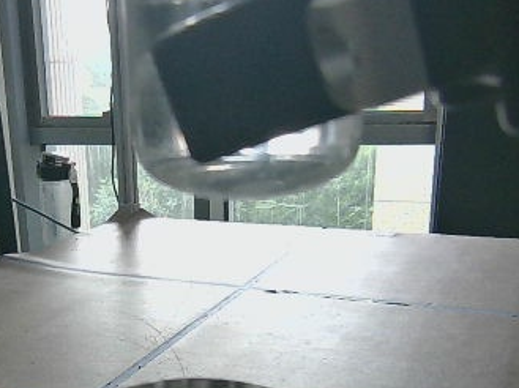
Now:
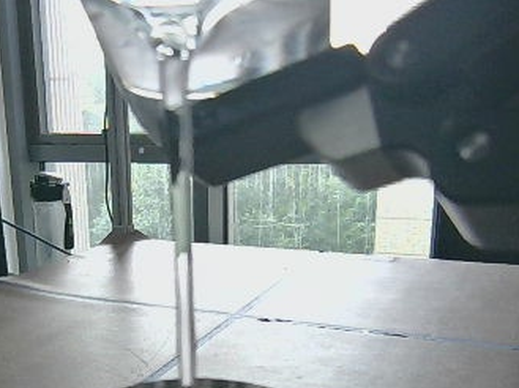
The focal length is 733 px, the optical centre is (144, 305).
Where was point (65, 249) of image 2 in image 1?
[72, 227]
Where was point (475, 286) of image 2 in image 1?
[475, 258]
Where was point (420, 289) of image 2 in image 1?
[421, 262]
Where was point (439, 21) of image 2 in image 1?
moved
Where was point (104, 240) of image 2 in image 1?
[111, 218]
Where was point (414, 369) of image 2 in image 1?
[417, 335]
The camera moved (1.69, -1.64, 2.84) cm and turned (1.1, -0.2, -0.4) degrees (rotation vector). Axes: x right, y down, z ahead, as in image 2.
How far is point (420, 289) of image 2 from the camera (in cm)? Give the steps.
Same point in image 1: (421, 262)
Lens distortion: small
Corrected for the turn = (421, 262) rotated by (-1.1, 0.2, 0.4) degrees = (424, 278)
Disparity in y = 278 - 289 = -11 px
Pixels from centre = 278 - 305 = -27 px
Depth = (focal length * move down - pixels from centre * move ahead) / disparity = (733 * (-1.64) - (-27) * 2.84) / (-11) = (-1202.12 - (-76.68)) / (-11) = -1125.44 / (-11) = 102.3 cm
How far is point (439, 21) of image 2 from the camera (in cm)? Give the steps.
Same point in image 1: it moved, so can't triangulate
Depth ~ 11.5 cm
